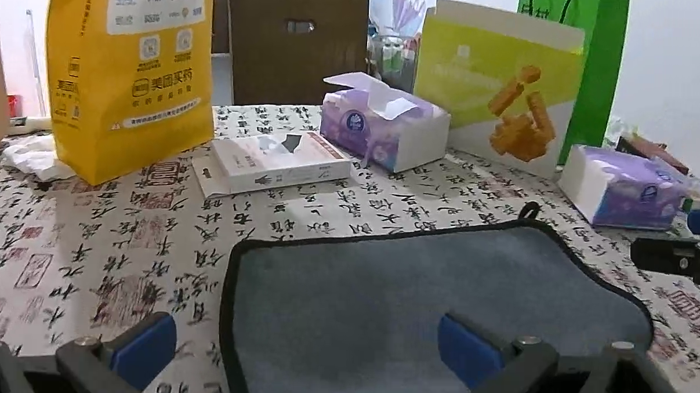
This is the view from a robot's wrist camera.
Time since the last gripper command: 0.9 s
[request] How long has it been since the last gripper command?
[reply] 0.9 s
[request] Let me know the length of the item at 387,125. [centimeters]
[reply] Roughly 16.2 centimetres.
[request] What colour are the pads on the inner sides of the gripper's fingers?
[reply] Blue
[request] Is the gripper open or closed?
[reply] Open
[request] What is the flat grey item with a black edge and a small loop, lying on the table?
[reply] A cloth or towel
